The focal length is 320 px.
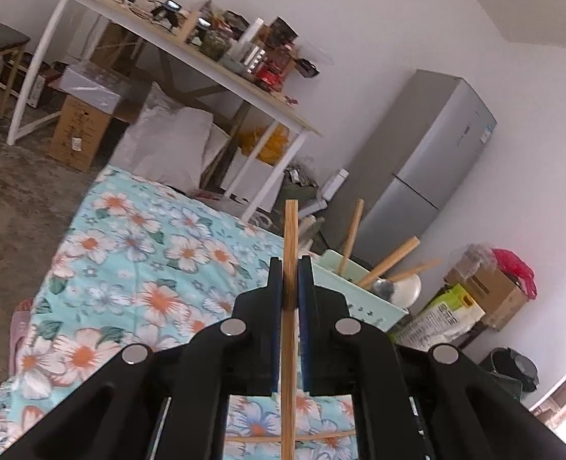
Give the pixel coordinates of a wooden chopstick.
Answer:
(288, 376)

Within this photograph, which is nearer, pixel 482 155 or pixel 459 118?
pixel 459 118

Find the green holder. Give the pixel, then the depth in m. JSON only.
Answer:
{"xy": [364, 298], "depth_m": 0.384}

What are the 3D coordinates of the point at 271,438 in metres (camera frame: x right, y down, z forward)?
(-0.013, 0.215, 0.270)

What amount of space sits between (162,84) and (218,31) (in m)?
0.751

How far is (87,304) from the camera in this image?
268 millimetres

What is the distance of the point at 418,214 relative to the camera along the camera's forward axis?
2251mm

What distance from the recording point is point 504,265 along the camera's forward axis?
4.925ft

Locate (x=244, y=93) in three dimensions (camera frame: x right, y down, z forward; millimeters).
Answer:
(-137, -468, 1012)

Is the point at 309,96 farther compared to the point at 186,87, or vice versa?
the point at 309,96

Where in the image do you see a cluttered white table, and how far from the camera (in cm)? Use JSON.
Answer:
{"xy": [199, 64], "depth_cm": 94.1}

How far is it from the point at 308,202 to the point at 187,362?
7.861 ft

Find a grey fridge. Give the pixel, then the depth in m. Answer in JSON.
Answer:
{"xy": [432, 155], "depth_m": 2.017}

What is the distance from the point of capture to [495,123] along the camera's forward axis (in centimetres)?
196.5

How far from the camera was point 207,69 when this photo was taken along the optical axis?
0.952m

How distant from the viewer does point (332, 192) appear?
2487 millimetres

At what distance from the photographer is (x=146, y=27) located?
83.4 cm

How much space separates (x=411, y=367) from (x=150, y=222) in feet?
1.408

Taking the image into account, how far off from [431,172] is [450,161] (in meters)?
0.183

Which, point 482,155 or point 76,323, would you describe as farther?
point 482,155

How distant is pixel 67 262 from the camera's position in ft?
0.963
